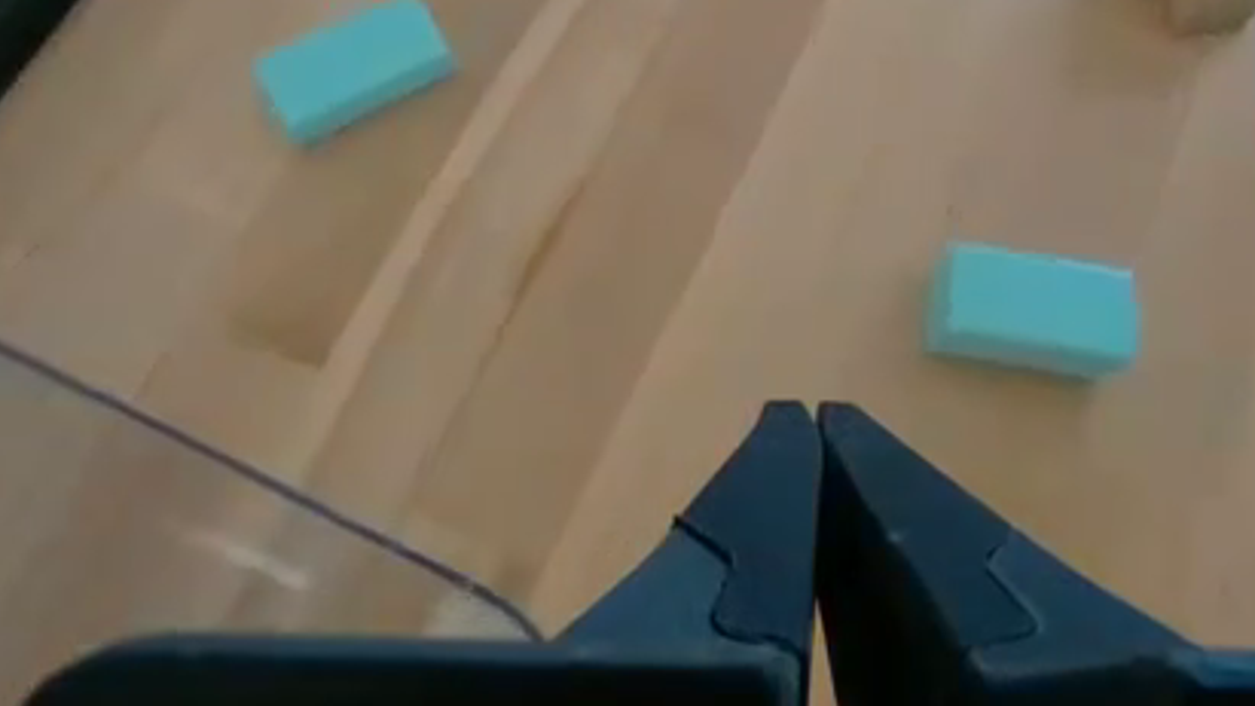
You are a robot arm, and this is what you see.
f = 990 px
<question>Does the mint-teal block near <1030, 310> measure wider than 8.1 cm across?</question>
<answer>Nope</answer>
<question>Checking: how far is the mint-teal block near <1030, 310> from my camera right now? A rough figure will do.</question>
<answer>Around 31 cm</answer>
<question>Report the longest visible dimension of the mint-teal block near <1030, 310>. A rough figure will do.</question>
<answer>Around 7 cm</answer>
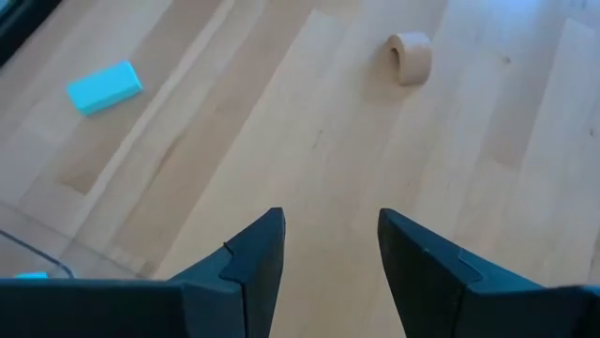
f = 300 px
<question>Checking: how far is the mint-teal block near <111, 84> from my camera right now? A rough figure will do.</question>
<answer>Around 30 cm</answer>
